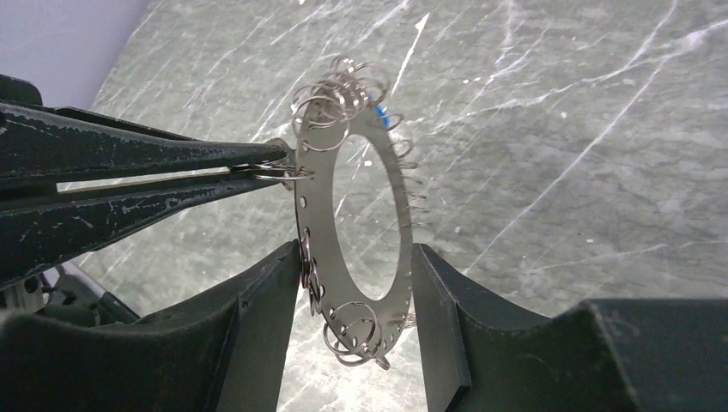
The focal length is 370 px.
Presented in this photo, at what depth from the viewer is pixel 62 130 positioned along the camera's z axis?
0.085 metres

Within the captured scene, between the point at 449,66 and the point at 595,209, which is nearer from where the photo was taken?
the point at 595,209

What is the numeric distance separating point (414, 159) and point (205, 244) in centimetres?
25.2

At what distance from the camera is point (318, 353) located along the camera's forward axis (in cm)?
33.2

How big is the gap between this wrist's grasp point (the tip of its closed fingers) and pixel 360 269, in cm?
19.5

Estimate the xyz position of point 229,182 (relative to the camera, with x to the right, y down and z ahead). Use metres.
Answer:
(-0.045, -0.007, 0.118)

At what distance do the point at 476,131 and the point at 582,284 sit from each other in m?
0.153

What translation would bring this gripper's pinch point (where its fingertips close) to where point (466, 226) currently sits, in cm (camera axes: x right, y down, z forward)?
(8.7, 0.0, 16.6)

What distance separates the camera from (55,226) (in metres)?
0.085

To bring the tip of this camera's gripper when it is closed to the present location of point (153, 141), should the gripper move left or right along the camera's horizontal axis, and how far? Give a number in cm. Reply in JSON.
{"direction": "left", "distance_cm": 5.3}

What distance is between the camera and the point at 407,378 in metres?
0.298

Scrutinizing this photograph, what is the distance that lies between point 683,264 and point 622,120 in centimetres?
11.6

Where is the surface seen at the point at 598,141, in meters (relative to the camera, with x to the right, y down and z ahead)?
(0.182, -0.050, 0.295)

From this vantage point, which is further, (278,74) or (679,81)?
(278,74)

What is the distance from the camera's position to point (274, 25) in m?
0.480

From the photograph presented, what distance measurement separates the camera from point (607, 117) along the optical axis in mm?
298

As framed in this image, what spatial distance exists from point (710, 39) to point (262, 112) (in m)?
0.423

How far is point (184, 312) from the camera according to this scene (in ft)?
0.265

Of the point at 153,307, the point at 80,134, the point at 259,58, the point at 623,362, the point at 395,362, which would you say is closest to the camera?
the point at 623,362

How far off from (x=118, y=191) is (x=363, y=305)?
10.0 cm

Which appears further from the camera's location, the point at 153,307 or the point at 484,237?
the point at 153,307

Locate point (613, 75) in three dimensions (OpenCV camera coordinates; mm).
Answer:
(201, -106, 306)

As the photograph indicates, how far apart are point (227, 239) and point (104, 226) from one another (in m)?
0.330

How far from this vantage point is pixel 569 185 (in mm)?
294

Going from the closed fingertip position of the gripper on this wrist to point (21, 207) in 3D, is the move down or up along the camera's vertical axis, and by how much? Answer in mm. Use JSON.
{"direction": "up", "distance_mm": 18}

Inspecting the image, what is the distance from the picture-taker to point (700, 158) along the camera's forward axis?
0.874 ft

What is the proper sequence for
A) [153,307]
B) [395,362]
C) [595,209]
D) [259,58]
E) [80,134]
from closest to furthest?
[80,134] → [595,209] → [395,362] → [153,307] → [259,58]
